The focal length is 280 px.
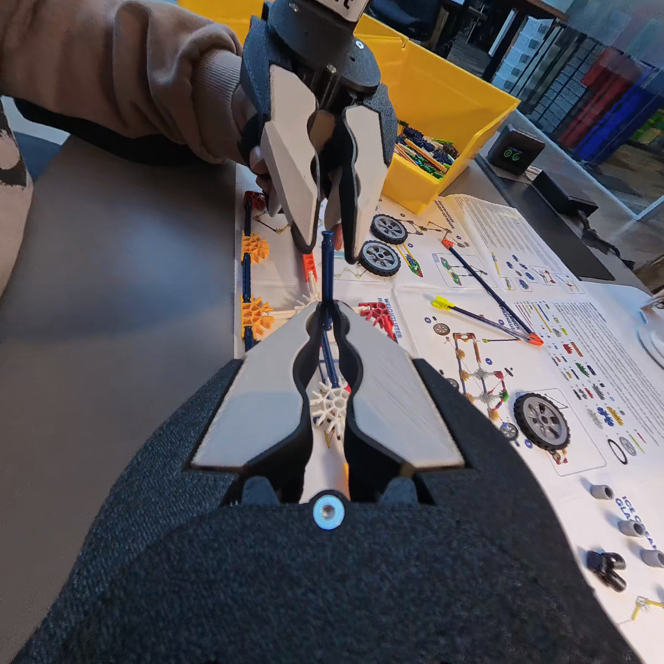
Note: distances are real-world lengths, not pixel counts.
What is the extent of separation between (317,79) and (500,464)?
20.9cm

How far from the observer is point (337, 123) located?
163 mm

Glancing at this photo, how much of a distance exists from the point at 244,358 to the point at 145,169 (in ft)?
0.922

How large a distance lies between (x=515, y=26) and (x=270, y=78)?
3.759 m

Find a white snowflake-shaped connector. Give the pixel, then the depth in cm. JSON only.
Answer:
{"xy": [330, 404], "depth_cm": 17.9}

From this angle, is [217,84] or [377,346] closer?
[377,346]

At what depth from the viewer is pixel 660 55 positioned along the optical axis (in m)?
2.950

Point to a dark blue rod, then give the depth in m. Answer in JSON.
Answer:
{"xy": [326, 273], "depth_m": 0.137}

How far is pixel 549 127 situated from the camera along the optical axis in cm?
399.2

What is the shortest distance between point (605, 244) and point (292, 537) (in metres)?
0.662

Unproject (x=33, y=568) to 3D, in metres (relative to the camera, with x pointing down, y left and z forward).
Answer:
(0.097, 0.123, 0.115)

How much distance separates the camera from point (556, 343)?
0.293m

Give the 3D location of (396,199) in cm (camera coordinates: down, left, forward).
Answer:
(-17.0, -8.2, 35.7)

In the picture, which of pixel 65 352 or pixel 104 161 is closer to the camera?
pixel 65 352

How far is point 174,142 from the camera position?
0.273m

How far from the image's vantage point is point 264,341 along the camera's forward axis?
10.4 centimetres

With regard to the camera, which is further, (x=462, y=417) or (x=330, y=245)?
(x=330, y=245)

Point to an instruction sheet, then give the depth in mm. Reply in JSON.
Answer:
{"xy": [467, 323], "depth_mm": 272}

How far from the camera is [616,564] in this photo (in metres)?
0.175

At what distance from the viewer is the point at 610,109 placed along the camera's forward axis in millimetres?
3370
